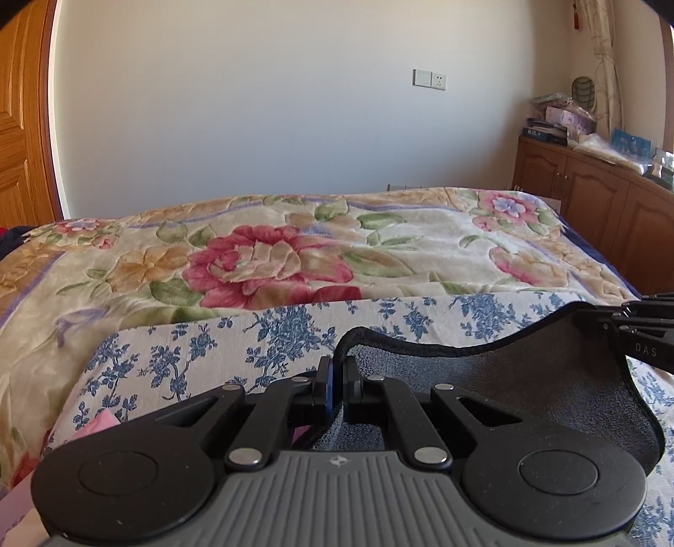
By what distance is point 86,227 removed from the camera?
55.4 cm

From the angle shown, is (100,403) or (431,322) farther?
(431,322)

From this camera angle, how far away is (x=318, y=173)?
137.1cm

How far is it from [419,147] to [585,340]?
1389mm

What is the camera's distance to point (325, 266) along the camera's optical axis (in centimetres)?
46.3

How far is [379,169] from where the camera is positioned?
1.399 meters

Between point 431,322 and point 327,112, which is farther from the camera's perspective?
point 327,112

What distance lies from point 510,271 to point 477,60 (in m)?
1.367

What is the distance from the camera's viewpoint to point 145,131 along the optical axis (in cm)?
109.8

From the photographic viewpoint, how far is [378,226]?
0.601 meters

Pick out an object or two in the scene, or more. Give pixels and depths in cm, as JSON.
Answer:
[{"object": "blue-flowered white sheet", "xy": [295, 328], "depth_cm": 31.3}, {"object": "big floral blanket", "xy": [274, 261], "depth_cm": 47.5}, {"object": "wall socket plate", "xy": [426, 79], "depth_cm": 118.4}, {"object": "wooden cabinet", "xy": [590, 198], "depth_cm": 98.7}]

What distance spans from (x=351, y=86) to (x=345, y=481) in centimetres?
146.7

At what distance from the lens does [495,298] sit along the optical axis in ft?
1.167

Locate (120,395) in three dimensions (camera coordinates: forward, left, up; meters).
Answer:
(0.219, 0.197, -0.093)

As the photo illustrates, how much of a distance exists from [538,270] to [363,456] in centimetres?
54.0

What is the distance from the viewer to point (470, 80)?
3.922ft

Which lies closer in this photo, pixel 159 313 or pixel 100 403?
pixel 100 403

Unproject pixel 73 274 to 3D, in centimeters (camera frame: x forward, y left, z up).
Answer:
(40.0, 46.4, 2.9)
